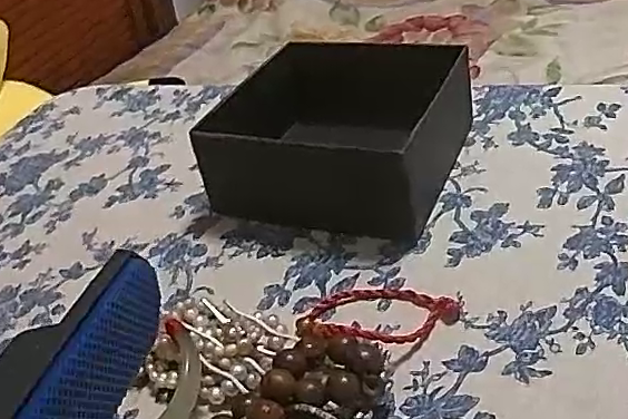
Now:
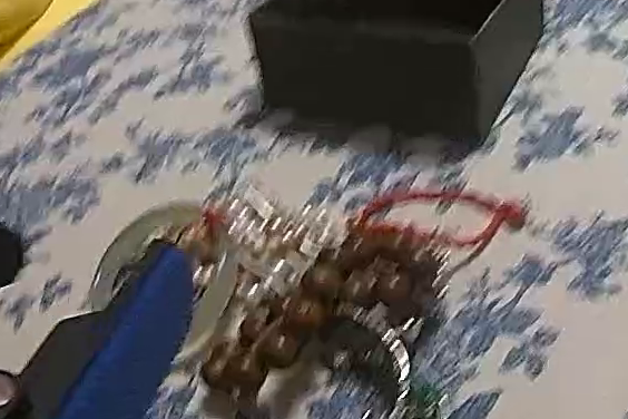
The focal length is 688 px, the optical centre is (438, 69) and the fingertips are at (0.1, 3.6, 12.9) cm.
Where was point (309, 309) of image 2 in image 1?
[269, 408]
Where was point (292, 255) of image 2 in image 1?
[249, 358]
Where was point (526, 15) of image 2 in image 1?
[452, 117]
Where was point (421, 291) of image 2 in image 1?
[368, 386]
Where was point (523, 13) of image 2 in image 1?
[449, 117]
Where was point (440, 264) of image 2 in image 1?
[384, 360]
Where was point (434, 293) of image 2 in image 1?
[380, 387]
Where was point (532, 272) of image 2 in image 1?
[469, 361]
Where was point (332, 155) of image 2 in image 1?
[277, 259]
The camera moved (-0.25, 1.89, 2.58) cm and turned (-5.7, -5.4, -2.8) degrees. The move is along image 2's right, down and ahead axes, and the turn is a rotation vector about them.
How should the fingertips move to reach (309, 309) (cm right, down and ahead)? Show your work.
Match in image 1: (269, 408)
Lens distortion: too large to triangulate
Depth by eye ≈ 21.2 cm
Right of the camera ≈ -4.2 cm
Down from the camera ≈ 7.8 cm
Offset = (right, down, depth) − fingertips = (-4.2, 7.8, 21.2) − (0.1, 3.6, 12.9) = (-4.3, 4.2, 8.3) cm
Between the fingers? no
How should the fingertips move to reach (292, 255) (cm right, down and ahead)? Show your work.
Match in image 1: (249, 358)
Lens distortion: too large to triangulate
Depth by eye ≈ 26.3 cm
Right of the camera ≈ -5.8 cm
Down from the camera ≈ 7.4 cm
Offset = (right, down, depth) − fingertips = (-5.8, 7.4, 26.3) − (0.1, 3.6, 12.9) = (-5.9, 3.8, 13.4) cm
Between the fingers? no
